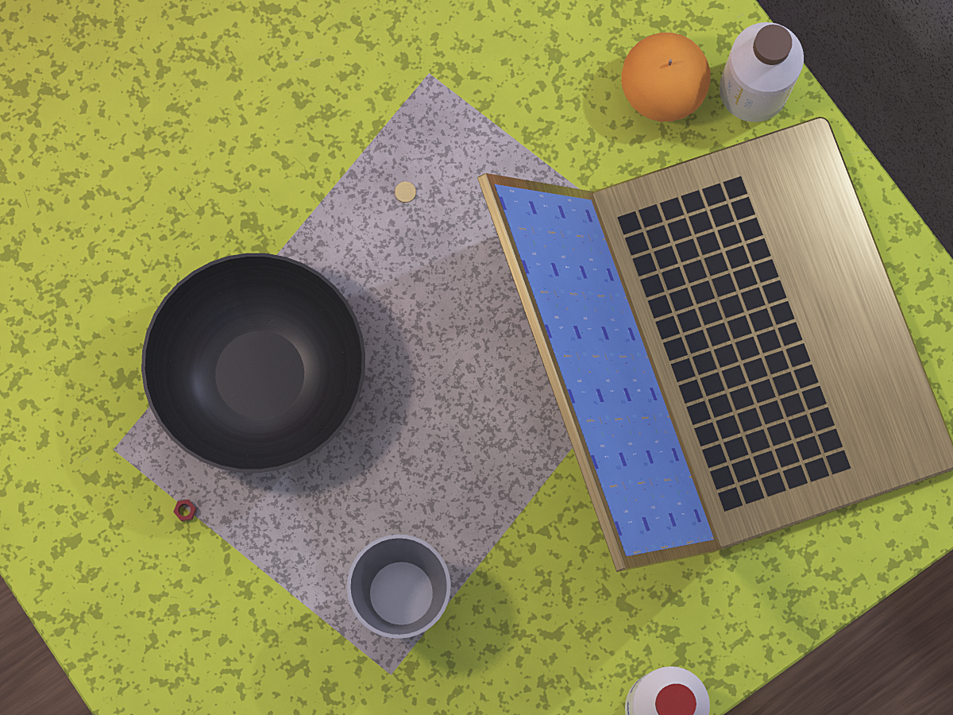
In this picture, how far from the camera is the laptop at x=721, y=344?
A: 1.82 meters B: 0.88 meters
A

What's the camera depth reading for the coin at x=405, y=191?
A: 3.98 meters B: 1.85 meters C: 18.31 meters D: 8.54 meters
B

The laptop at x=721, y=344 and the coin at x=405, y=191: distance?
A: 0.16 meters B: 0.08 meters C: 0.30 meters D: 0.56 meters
C

